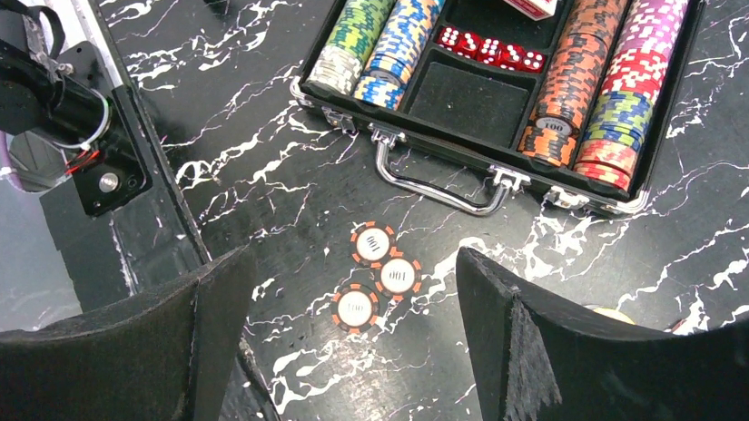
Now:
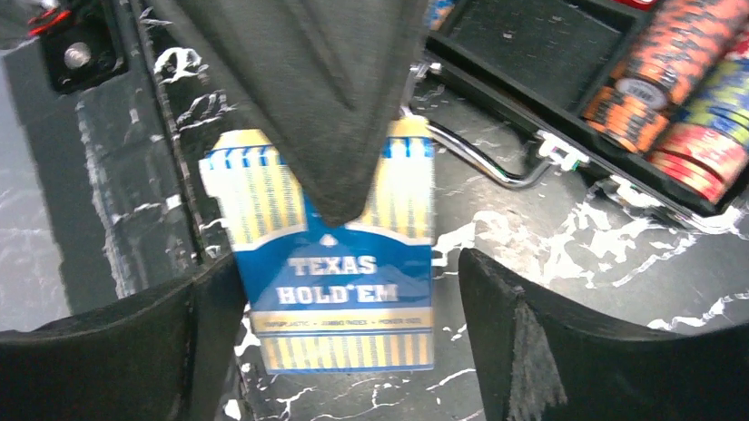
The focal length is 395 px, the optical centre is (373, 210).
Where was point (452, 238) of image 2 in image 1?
[445, 265]
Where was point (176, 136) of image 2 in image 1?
[198, 232]
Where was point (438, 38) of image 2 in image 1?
[399, 115]
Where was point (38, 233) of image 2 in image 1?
hidden
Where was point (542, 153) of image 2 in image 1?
[496, 181]
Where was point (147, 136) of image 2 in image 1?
[173, 236]
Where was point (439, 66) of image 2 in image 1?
[404, 135]
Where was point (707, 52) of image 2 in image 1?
[586, 91]
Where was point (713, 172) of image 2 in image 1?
[617, 168]
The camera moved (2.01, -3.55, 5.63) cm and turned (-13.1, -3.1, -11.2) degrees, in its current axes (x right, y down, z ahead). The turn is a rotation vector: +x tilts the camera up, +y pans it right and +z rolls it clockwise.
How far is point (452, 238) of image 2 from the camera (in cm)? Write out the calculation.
In image 1: (445, 265)
Lens distortion: small
Without the rotation = (445, 265) rotated by (13.1, 3.1, 11.2) degrees = (463, 190)
Parallax in y = 190 - 238 = -48 px
Pixels from centre = 190 - 210 = -20 px
Depth = (focal length * move down - pixels from centre * move ahead) / parallax = (395 * (-3.55) - (-20) * 5.63) / (-48) = (-1402.25 - (-112.6)) / (-48) = -1289.65 / (-48) = 26.9 cm
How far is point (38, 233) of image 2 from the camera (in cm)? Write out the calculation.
In image 1: hidden, so can't triangulate
Estimated depth ≈ 32.5 cm
